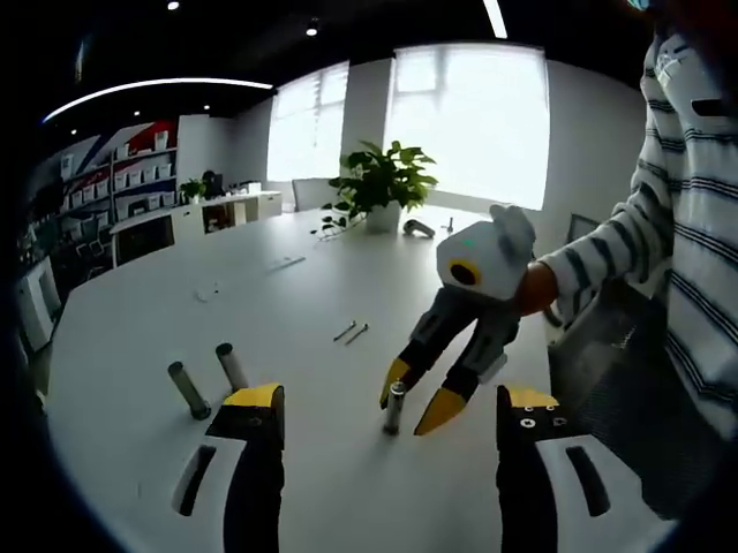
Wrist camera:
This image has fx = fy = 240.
<question>Checking: how far is the potted plant at 375,186 from my camera right now, in cm?</question>
<answer>84.1 cm.</answer>
<question>Checking: how far is the point at 187,235 from my camera right now, in cm?</question>
<answer>198.2 cm.</answer>
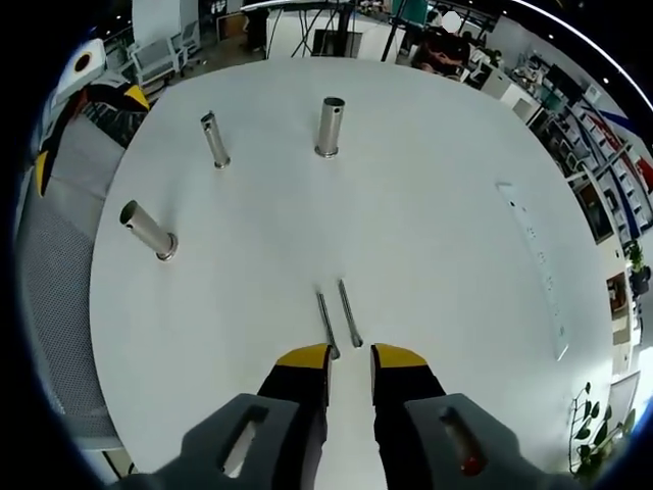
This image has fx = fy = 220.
<question>Checking: how far is the cotter pins at 350,315 from my camera right now, in cm?</question>
<answer>15.6 cm.</answer>
<question>Checking: how far is the point at 172,217 from my camera right now, in cm?</question>
<answer>16.3 cm.</answer>
